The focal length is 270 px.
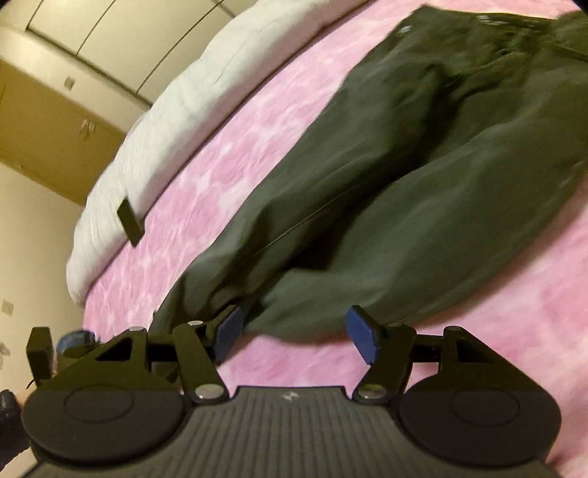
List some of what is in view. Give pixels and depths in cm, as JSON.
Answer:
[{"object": "trousers", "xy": [404, 177], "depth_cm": 23.7}]

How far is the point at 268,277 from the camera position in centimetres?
28.2

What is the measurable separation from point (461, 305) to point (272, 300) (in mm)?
177

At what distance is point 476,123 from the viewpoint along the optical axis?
211 millimetres

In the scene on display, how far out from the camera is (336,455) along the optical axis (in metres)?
0.04

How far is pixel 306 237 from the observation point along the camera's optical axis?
26.3cm

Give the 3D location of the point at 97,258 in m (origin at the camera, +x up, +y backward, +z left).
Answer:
(-0.028, -0.764, 0.691)

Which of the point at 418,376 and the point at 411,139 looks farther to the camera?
the point at 411,139

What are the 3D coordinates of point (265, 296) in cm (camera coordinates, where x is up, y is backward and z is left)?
(-4.8, -27.8, 3.2)

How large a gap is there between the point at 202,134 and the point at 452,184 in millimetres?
609

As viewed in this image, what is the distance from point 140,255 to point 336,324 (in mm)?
589

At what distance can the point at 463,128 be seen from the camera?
0.22 m

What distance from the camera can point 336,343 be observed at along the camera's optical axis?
24.1 cm

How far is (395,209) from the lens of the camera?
235 mm

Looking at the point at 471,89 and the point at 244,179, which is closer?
the point at 471,89

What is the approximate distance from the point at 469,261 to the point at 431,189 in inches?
2.90

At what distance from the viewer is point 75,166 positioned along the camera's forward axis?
1.55 m

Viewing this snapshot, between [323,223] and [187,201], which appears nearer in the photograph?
[323,223]
